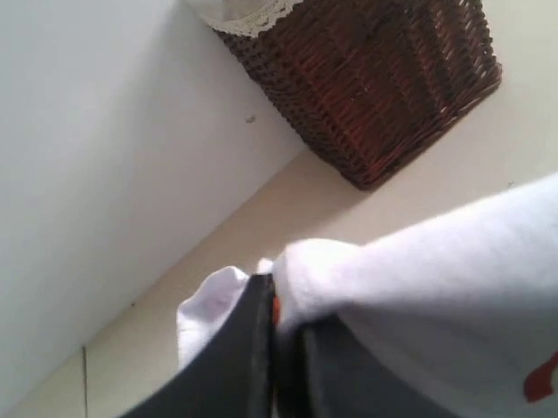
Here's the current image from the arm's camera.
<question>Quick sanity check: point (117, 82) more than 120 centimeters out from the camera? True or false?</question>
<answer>False</answer>
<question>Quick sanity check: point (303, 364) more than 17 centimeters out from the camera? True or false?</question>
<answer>False</answer>
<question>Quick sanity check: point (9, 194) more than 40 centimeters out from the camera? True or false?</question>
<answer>True</answer>
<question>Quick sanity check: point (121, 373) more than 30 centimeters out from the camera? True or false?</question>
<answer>True</answer>
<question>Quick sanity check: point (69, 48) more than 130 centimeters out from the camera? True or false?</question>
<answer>False</answer>
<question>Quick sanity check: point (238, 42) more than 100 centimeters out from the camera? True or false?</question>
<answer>False</answer>
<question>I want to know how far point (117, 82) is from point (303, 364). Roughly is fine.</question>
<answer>63 centimeters or so.</answer>
